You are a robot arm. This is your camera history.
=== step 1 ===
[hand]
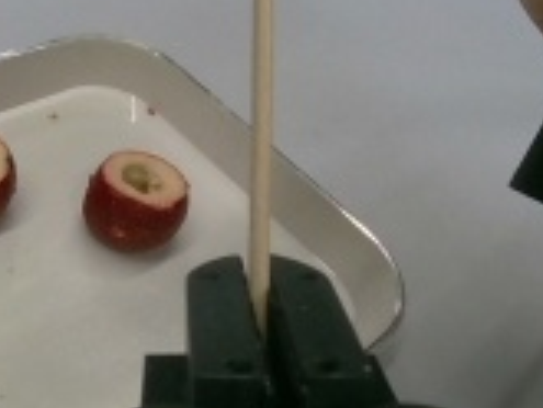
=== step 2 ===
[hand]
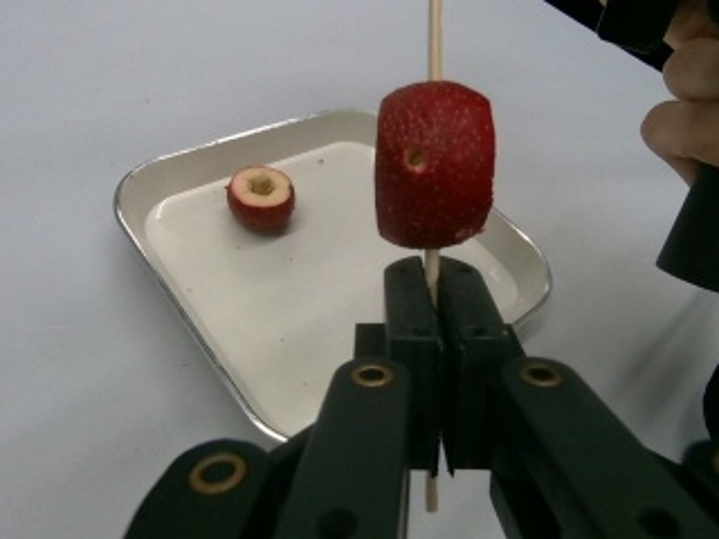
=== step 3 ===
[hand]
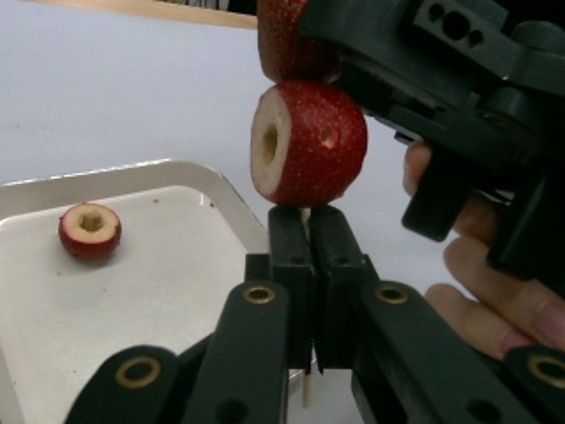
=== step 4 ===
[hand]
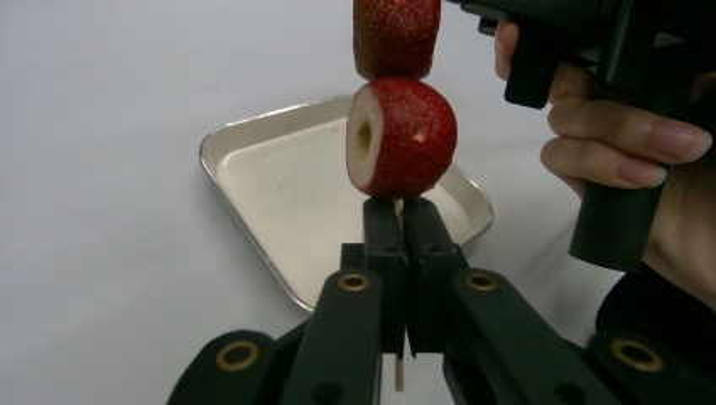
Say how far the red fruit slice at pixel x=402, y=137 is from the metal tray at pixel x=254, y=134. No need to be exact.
18 centimeters.
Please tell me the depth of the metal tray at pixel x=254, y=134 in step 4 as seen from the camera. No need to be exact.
25 centimeters.
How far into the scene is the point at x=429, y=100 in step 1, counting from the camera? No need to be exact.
34 centimeters.
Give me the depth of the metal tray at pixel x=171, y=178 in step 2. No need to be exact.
22 centimeters.
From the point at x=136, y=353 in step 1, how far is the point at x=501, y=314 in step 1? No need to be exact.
13 centimeters.
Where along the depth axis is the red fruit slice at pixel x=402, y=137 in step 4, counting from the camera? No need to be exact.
9 centimeters.
